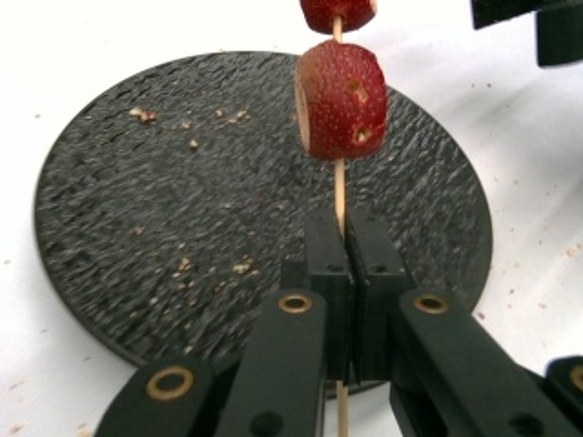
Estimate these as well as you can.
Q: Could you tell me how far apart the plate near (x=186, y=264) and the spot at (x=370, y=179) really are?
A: 10.6 centimetres
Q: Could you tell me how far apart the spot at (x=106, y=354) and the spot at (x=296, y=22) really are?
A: 29.0 centimetres
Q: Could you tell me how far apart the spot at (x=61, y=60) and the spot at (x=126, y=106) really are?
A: 9.0 centimetres
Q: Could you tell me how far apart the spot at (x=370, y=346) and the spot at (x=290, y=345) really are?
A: 2.4 centimetres
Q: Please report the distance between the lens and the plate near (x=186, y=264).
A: 16.6 centimetres
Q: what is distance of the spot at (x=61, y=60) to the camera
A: 25.8 centimetres
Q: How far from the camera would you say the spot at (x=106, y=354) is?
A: 15.1 centimetres
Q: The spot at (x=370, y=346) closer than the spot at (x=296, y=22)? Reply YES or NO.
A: YES
